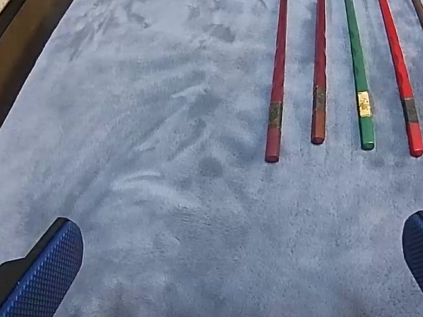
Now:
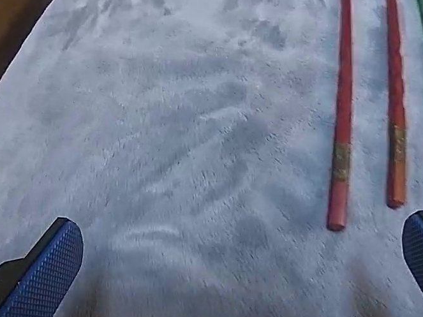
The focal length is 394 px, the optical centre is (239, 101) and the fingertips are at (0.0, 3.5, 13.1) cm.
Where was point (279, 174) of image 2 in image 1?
[230, 128]
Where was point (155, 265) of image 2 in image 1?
[143, 197]
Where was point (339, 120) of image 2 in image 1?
[274, 87]
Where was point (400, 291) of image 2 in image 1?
[325, 202]
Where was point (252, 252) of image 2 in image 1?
[211, 180]
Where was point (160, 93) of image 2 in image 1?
[143, 83]
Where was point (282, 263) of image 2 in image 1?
[233, 187]
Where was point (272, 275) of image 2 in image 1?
[226, 195]
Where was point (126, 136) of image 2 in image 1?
[120, 115]
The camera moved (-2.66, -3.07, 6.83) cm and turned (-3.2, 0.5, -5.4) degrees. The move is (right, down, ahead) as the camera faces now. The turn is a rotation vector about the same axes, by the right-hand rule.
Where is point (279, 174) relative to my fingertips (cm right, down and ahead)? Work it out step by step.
Same point in image 1: (230, 128)
Lens distortion: small
With the camera's turn undone = (230, 128) rotated by (3.2, -0.5, 5.4) degrees = (225, 105)
Disparity in y = 105 - 174 = -69 px
Pixels from centre = 105 - 101 = 4 px
Depth = (focal length * move down - pixels from centre * move ahead) / disparity = (394 * (-3.07) - 4 * 6.83) / (-69) = (-1209.58 - 27.32) / (-69) = -1236.9 / (-69) = 17.9 cm
Right of the camera = (x - centre x) * depth / focal length = (279 - 239) * 17.9 / 394 = 1.8 cm
Down from the camera = (y - centre y) * depth / focal length = (174 - 101) * 17.9 / 394 = 3.3 cm
From the fingertips = (right, down, depth) - fingertips = (1.8, 3.3, 17.9) - (0.0, 3.5, 13.1) = (1.8, -0.2, 4.8) cm
Between the fingers? no
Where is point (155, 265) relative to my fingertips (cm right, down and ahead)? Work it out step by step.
Same point in image 1: (143, 197)
Lens distortion: too large to triangulate
Depth: about 15.0 cm
Right of the camera: about -3.5 cm
Down from the camera: about 6.8 cm
From the fingertips = (right, down, depth) - fingertips = (-3.5, 6.8, 15.0) - (0.0, 3.5, 13.1) = (-3.5, 3.3, 1.9) cm
Between the fingers? no
